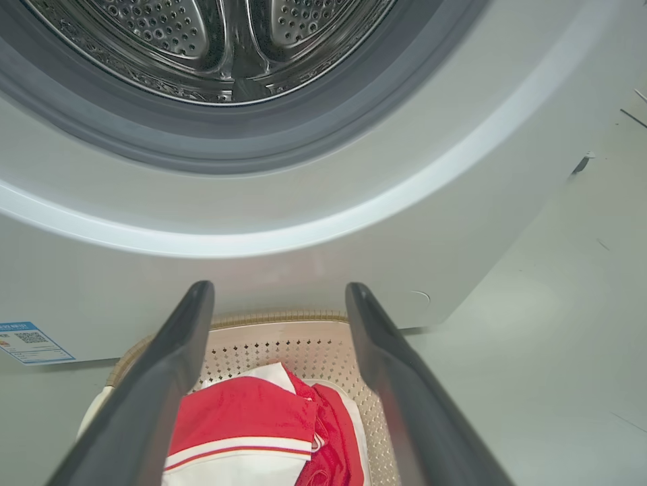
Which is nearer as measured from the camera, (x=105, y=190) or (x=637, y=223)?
(x=105, y=190)

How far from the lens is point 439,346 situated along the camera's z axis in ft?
1.645

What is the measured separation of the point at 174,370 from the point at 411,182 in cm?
24.9

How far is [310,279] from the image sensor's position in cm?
33.4

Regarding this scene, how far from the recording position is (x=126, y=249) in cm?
25.4

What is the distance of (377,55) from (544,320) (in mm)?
533

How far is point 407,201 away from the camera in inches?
11.13

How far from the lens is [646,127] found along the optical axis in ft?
3.845

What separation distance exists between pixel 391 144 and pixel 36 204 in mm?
271

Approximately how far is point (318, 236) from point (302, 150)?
0.081 meters

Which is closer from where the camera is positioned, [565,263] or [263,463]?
[263,463]

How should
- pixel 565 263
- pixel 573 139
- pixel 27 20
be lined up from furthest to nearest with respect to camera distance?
pixel 565 263
pixel 573 139
pixel 27 20

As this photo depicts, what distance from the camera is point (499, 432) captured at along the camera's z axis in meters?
0.427

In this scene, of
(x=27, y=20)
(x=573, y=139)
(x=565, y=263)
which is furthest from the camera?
(x=565, y=263)

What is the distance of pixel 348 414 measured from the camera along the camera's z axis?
36.8 centimetres

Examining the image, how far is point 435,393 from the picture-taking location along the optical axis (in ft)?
0.211

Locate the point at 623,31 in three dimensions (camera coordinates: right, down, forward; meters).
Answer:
(0.182, -0.129, 0.212)

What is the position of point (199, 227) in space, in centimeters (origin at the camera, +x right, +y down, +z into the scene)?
(-10.7, -1.3, 27.5)

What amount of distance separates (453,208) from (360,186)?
0.087m

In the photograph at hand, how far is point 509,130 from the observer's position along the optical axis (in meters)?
0.250

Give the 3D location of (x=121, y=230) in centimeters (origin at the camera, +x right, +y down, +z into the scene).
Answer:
(-16.5, -1.0, 25.4)

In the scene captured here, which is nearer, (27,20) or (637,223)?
(27,20)

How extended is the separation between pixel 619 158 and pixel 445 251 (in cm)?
98.0
